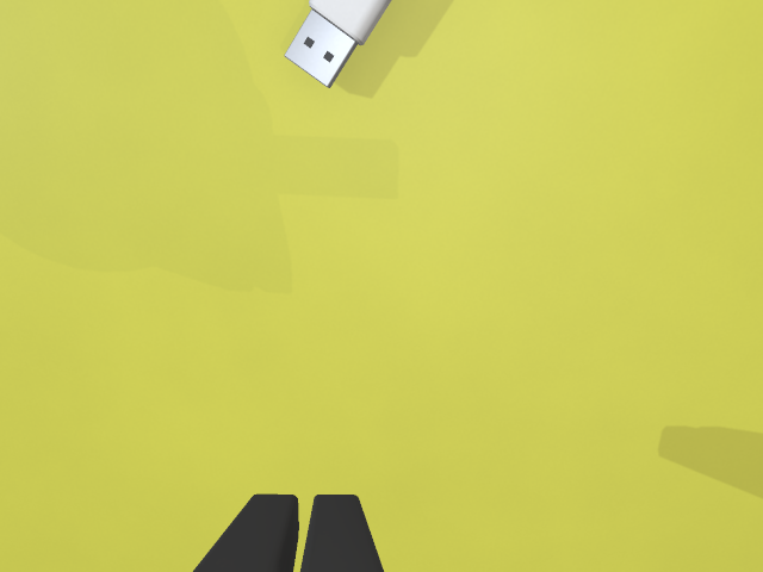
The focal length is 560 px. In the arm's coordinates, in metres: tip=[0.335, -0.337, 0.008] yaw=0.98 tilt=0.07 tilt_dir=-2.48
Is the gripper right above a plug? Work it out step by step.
Plug: at (333, 35)
Where the gripper would land: (350, 354)
Offset right in the image ≈ -0.003 m
Offset up in the image ≈ 0.080 m
Image right, in the arm's axes = (cos(yaw), sin(yaw)) = (cos(0.98), sin(0.98)) = (0.557, 0.830)
Image up, in the arm's axes = (-sin(yaw), cos(yaw)) = (-0.830, 0.557)
Move = offset right × image right + offset up × image up = -0.003 × (0.557, 0.830) + 0.080 × (-0.830, 0.557) = (-0.068, 0.042) m
Target = tip + move = (0.335, -0.337) + (-0.068, 0.042) = (0.267, -0.295) m
Distance to move = √((-0.068)² + 0.042²) = 0.080 m
Lined up (within 0.02 m)? 0.080 ≥ 0.02, so no
